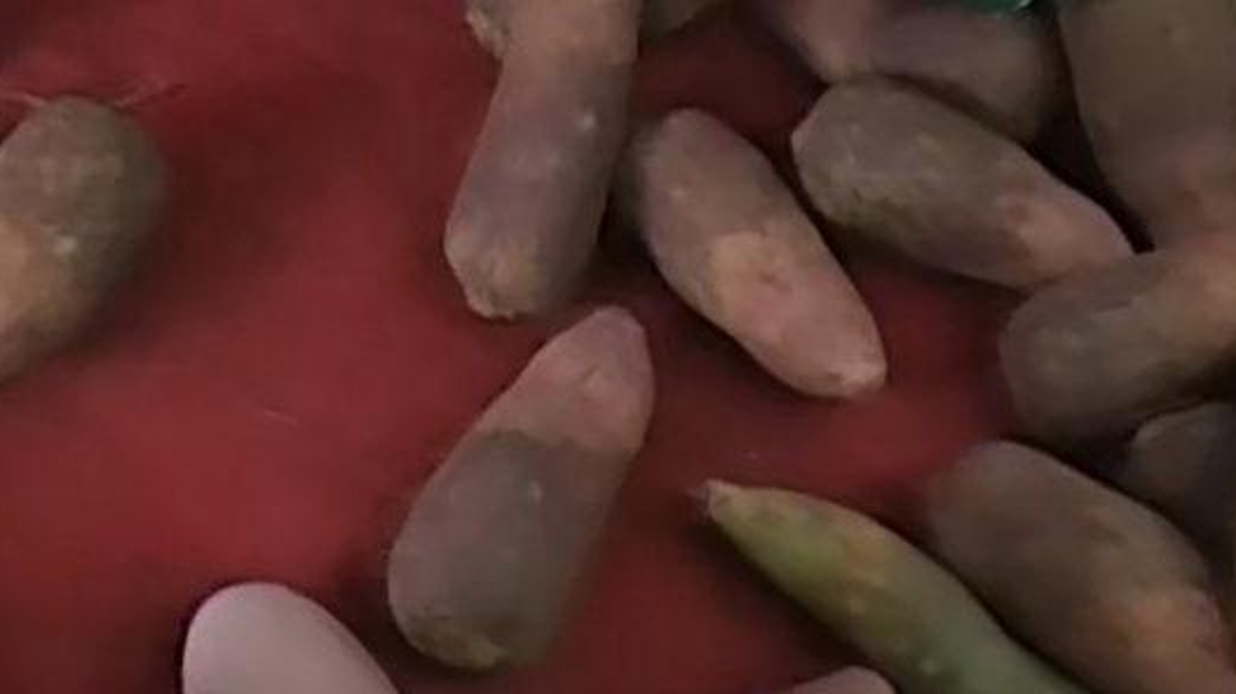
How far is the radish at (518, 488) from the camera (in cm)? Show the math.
Endpoints: (611, 306), (455, 666)
True span ≈ 16.5 cm
Span in the image = √((611 - 455)² + (666 - 306)²) = 392 px
Focal length ≈ 1690 px
Depth = focal length × true span / span in the image = 1690 × 16.5 / 392 = 71.1 cm
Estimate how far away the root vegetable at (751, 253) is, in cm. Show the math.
Endpoints: (648, 123), (847, 398)
True span ≈ 15.3 cm
Span in the image = √((847 - 648)² + (398 - 123)²) = 339 px
Depth = focal length × true span / span in the image = 1690 × 15.3 / 339 = 76.3 cm
